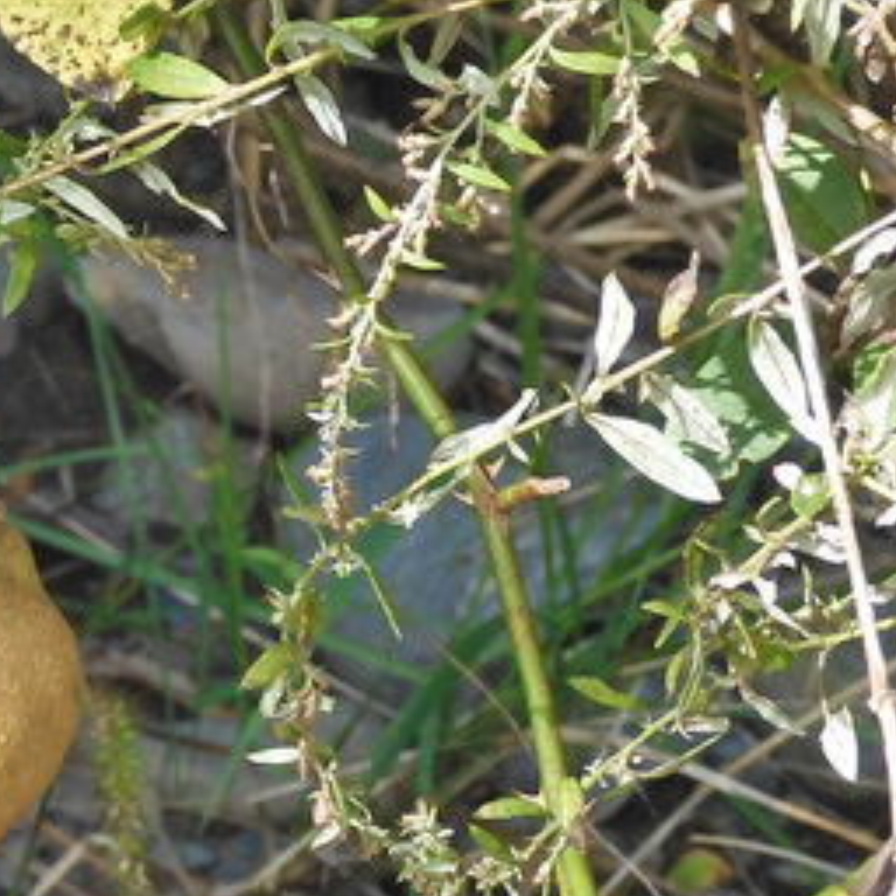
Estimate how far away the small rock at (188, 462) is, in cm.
144.0
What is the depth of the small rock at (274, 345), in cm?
148.0
